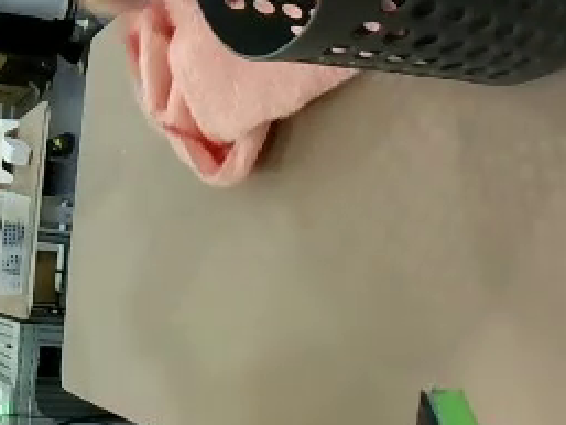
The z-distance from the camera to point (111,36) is 121.9cm.
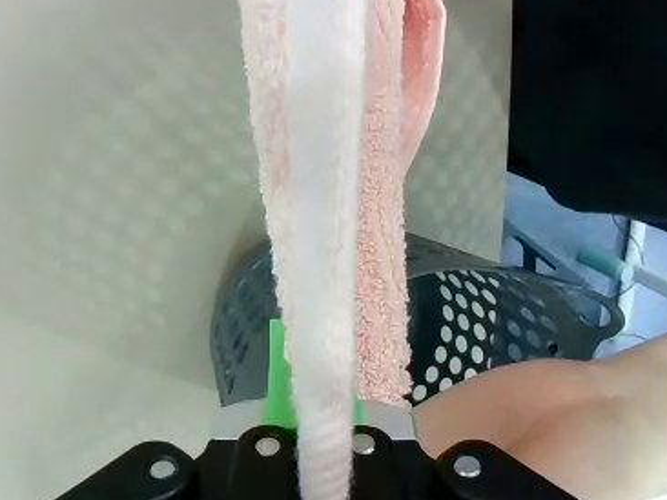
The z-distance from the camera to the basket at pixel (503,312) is 48.3cm.
